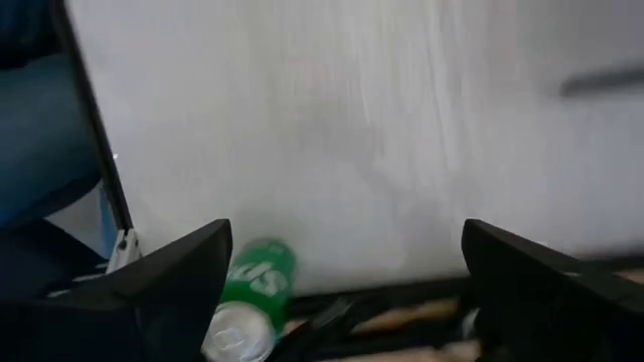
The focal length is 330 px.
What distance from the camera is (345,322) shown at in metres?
0.33

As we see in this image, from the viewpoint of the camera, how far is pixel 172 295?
70 millimetres

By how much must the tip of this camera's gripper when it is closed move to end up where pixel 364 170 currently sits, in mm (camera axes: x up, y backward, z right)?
(29, -228, 38)

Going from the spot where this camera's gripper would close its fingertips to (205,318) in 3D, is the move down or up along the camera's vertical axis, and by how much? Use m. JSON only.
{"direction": "down", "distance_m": 0.018}

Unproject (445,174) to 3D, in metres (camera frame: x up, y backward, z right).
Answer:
(0.006, -0.333, 0.131)

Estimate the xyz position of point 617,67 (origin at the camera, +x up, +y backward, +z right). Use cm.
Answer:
(10.7, -30.5, 28.5)

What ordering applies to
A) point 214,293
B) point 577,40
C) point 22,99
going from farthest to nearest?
1. point 22,99
2. point 577,40
3. point 214,293

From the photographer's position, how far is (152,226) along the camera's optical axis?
362mm

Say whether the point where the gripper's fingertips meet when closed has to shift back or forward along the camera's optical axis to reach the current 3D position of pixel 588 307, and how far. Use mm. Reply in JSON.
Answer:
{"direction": "back", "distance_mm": 45}

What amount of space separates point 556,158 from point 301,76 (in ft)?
0.89

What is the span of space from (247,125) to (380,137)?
0.14 meters

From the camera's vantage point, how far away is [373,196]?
34.2cm

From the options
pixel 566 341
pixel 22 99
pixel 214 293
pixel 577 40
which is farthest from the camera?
pixel 22 99

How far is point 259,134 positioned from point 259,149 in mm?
16

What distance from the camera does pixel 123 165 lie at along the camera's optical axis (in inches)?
13.79

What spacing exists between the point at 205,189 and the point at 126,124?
10.8 cm

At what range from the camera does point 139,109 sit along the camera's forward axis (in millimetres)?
338

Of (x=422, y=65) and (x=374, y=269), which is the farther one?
(x=374, y=269)

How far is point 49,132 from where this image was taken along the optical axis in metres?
0.46

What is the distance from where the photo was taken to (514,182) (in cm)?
33.1

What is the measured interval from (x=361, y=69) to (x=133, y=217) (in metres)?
0.29

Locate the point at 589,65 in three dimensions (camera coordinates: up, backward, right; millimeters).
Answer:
(109, -306, 259)

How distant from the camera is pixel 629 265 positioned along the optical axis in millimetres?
332

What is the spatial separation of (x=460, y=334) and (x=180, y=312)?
1.151 ft

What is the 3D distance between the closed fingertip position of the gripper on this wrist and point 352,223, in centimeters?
24.2

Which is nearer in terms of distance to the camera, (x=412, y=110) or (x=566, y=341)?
(x=566, y=341)
